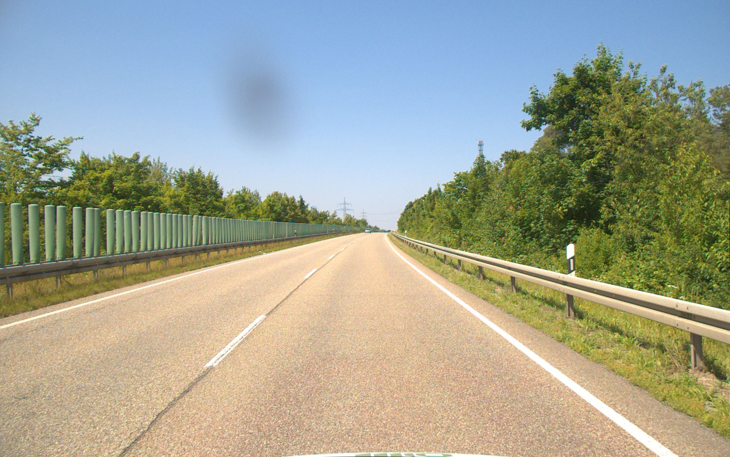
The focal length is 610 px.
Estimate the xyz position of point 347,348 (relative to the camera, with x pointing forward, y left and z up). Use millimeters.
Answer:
(7727, 300, -1481)

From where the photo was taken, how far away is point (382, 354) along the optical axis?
7305 millimetres

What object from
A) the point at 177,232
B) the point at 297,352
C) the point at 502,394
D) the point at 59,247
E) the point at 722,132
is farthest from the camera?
the point at 722,132

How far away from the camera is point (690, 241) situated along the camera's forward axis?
1406cm

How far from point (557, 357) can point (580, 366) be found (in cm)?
40

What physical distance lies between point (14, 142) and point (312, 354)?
30.6m

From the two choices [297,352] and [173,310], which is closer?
[297,352]

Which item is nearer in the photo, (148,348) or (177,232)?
(148,348)

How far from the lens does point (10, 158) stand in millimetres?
28238

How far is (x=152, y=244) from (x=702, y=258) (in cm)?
1626

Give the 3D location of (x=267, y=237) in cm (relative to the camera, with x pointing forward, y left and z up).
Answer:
(4407, 744, -87)

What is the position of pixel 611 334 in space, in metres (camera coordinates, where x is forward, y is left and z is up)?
(8.79, -3.45, -1.49)

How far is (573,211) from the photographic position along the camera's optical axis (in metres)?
24.3

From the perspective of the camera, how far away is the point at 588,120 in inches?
858

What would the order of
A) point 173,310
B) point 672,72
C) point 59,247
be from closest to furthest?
1. point 173,310
2. point 59,247
3. point 672,72

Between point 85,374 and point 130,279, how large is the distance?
10440 mm

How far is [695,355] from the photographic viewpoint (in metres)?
6.78

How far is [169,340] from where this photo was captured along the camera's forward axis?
8217mm

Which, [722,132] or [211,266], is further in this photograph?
[722,132]

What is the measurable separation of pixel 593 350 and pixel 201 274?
14466 millimetres

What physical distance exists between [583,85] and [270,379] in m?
22.6

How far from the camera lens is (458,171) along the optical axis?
49601mm

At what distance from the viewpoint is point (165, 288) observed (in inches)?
597
